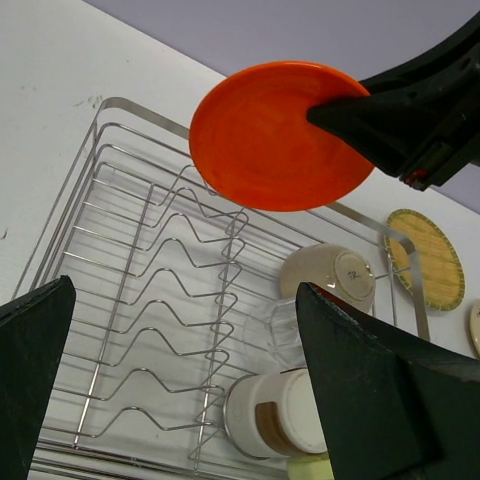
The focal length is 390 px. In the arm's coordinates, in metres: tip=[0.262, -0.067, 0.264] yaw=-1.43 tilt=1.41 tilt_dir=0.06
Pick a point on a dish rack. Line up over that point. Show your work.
Dish rack: at (131, 262)
Where the gripper would land: (65, 383)
Offset right in the image ≈ 0.047 m
Offset up in the image ≈ 0.131 m
Image right, in the arm's axes = (cos(yaw), sin(yaw)) = (cos(-1.43), sin(-1.43)) = (0.140, -0.990)
Image up, in the arm's axes = (-sin(yaw), cos(yaw)) = (0.990, 0.140)
Move = offset right × image right + offset up × image up = 0.047 × (0.140, -0.990) + 0.131 × (0.990, 0.140) = (0.136, -0.028) m
New position = tip + move = (0.262, -0.067) + (0.136, -0.028) = (0.398, -0.095) m
Length of the move = √(0.136² + (-0.028)²) = 0.139 m
Lined up already (within 0.02 m)? 0.139 ≥ 0.02, so no
